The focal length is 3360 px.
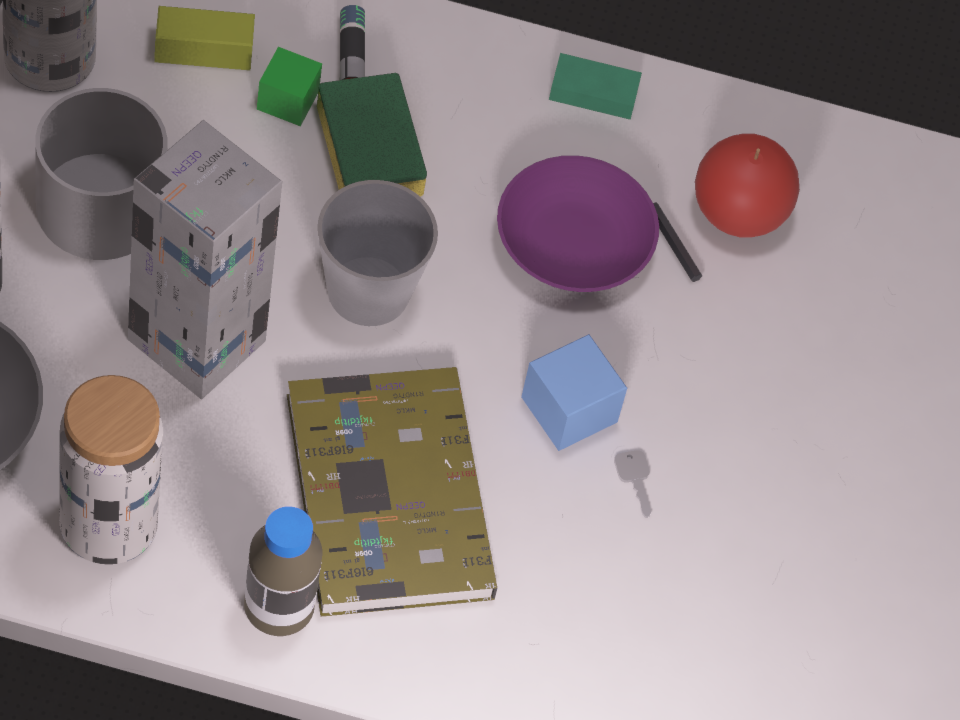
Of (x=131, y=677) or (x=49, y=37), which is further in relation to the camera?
(x=131, y=677)

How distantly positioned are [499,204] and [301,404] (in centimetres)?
21.6

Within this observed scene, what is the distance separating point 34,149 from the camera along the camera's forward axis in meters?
2.377

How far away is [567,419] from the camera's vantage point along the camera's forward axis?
2.259 metres

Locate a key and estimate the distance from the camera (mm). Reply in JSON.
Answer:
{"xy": [634, 475], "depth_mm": 2289}

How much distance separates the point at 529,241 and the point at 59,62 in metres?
0.355

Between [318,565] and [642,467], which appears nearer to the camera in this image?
[318,565]

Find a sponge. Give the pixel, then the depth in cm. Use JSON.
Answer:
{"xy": [371, 132], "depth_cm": 238.2}

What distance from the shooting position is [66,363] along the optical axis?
7.511ft

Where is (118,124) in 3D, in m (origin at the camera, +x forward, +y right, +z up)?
(2.343, -0.252, 0.164)

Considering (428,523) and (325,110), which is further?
(325,110)

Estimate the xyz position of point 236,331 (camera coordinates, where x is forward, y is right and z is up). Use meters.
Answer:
(2.256, -0.163, 0.019)

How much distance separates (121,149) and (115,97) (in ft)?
0.199

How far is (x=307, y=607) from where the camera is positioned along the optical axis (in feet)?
7.155

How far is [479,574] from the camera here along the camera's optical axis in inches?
87.37

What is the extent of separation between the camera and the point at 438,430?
7.457 ft

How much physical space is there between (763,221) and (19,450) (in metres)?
0.549

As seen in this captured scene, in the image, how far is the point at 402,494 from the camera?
2244 mm

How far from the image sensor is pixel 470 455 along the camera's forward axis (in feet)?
7.433
